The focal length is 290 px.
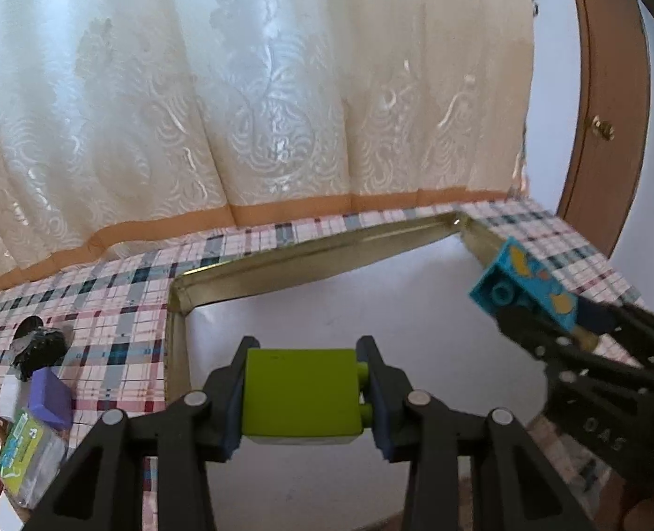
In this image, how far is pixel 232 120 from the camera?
26.1 cm

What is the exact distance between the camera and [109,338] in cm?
20.6

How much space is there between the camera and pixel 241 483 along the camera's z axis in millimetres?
123

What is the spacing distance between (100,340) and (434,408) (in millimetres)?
279

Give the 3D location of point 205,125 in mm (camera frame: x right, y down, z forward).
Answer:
(-126, -150, 259)

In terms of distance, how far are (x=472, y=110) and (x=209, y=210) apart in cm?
36.2

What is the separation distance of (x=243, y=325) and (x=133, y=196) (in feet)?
0.732

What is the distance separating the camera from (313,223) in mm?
351

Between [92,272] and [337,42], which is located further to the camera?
[92,272]

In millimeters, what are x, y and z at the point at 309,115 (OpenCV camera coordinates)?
(-16, -157, 272)

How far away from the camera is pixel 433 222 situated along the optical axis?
27.8 cm

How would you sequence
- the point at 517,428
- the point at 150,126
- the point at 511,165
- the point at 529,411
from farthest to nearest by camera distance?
the point at 511,165, the point at 150,126, the point at 529,411, the point at 517,428

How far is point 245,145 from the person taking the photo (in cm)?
28.2

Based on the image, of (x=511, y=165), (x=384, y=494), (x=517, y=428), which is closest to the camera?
(x=517, y=428)

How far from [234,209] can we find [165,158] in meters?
0.107

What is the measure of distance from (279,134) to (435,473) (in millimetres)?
306

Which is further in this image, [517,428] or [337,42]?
[337,42]

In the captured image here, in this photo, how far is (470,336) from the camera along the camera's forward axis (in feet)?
0.685

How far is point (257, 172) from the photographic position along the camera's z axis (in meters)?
0.307

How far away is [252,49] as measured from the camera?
21.2 centimetres

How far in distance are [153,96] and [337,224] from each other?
0.258 m

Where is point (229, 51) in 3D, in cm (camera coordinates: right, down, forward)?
(-9.1, -21.0, 21.0)

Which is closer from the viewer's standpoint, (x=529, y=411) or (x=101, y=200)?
(x=529, y=411)
